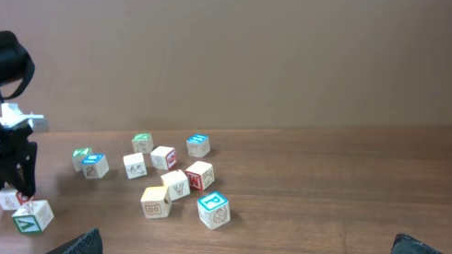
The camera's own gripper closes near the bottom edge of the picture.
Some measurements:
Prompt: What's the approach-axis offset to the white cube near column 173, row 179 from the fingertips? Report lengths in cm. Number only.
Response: 29.0

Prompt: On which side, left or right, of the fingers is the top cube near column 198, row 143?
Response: left

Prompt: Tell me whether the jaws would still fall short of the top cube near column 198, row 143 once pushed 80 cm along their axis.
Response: no

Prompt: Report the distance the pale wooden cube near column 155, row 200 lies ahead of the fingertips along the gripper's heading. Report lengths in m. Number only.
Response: 0.245

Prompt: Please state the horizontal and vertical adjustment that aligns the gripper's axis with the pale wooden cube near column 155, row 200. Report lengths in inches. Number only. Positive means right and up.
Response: [-4.7, -6.3]

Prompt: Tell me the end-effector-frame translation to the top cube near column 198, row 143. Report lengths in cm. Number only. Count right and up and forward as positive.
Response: [-8.7, -15.5, 40.6]

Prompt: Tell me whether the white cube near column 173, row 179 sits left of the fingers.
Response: yes

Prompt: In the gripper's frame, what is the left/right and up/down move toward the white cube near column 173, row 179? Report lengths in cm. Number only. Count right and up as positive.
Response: [-10.5, -15.8]

